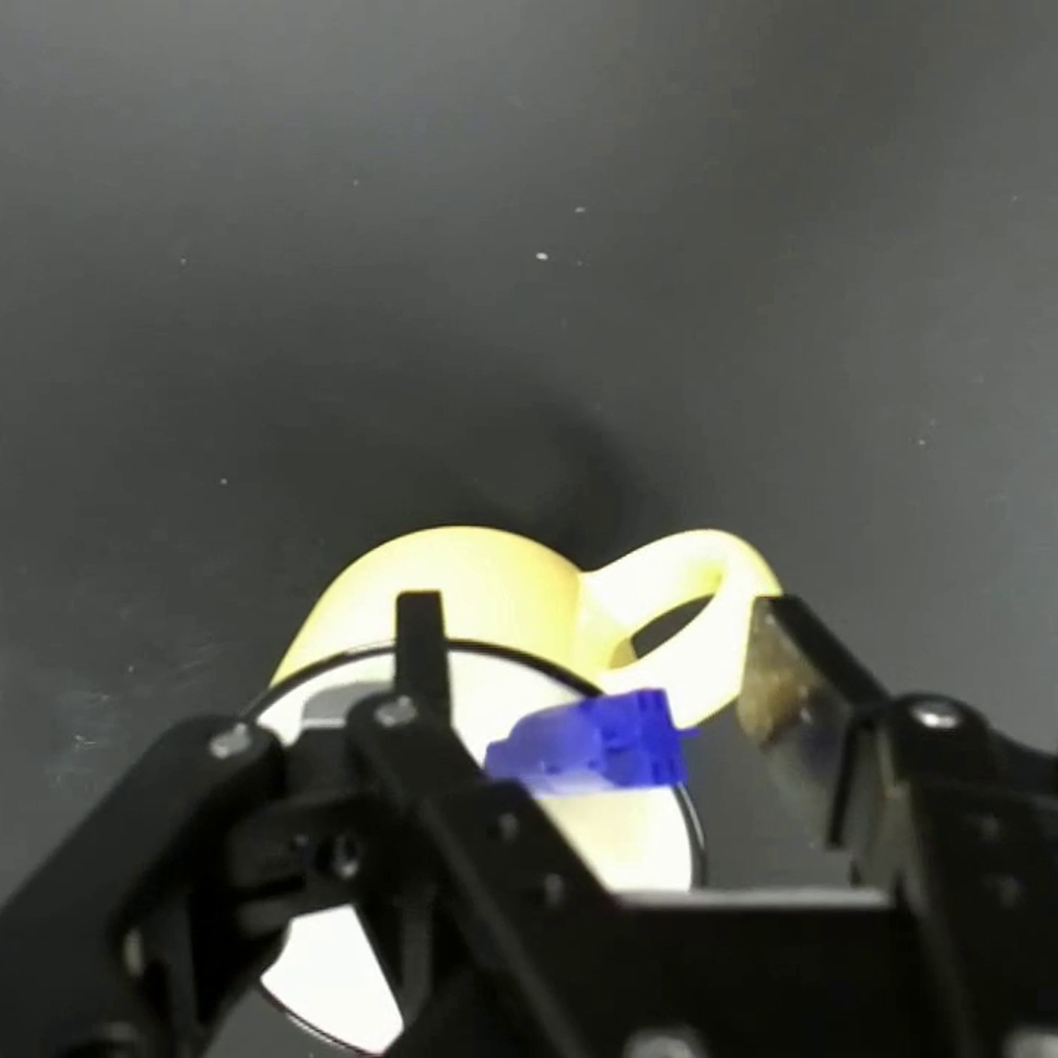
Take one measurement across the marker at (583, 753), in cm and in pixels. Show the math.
Actual size ≈ 1.5 cm
Edge pixels: (579, 702), (586, 792)
Size in pixels = sqrt((586 - 579)^2 + (792 - 702)^2) = 90 px
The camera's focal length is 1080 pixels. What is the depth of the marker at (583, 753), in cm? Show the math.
Distance = focal length * actual size / size in pixels = 1080 * 1.5 / 90 = 18.0 cm
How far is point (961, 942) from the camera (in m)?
0.080
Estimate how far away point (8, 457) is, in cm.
28.1
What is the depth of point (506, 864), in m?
0.091
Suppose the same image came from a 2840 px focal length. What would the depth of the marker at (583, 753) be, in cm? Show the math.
Distance = focal length * actual size / size in pixels = 2840 * 1.5 / 90 = 47.3 cm
